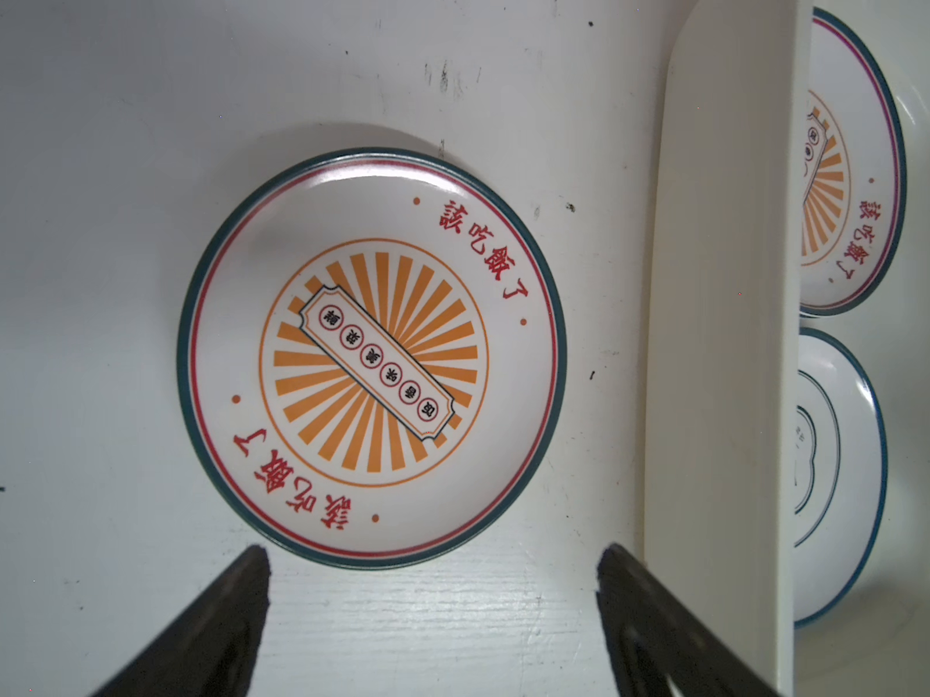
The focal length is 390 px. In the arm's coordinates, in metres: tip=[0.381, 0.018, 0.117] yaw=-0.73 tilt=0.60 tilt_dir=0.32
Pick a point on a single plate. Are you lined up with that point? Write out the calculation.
Single plate: pixel (371, 356)
Where the gripper would land, going straight down: (359, 462)
Gap right in the image ≈ 0.005 m
Gap up in the image ≈ 0.048 m
Image right, in the arm's axes = (cos(yaw), sin(yaw)) = (cos(-0.73), sin(-0.73)) = (0.745, -0.667)
Image up, in the arm's axes = (-sin(yaw), cos(yaw)) = (0.667, 0.745)
Move = gap right × image right + gap up × image up = 0.005 × (0.745, -0.667) + 0.048 × (0.667, 0.745) = (0.036, 0.032) m
New position = tip + move = (0.381, 0.018) + (0.036, 0.032) = (0.417, 0.050) m
Distance to move = √(0.036² + 0.032²) = 0.048 m
Lined up (within 0.02 m)? 0.048 ≥ 0.02, so no
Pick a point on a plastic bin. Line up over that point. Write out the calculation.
Plastic bin: pixel (722, 362)
Where the gripper would land, going straight down: (359, 462)
Gap right in the image ≈ 0.156 m
Gap up in the image ≈ 0.044 m
Image right, in the arm's axes = (cos(yaw), sin(yaw)) = (cos(-0.73), sin(-0.73)) = (0.745, -0.667)
Image up, in the arm's axes = (-sin(yaw), cos(yaw)) = (0.667, 0.745)
Move = gap right × image right + gap up × image up = 0.156 × (0.745, -0.667) + 0.044 × (0.667, 0.745) = (0.146, -0.071) m
New position = tip + move = (0.381, 0.018) + (0.146, -0.071) = (0.527, -0.053) m
Distance to move = √(0.146² + (-0.071)²) = 0.162 m
Lined up to begin with (within 0.02 m)? 0.162 ≥ 0.02, so no
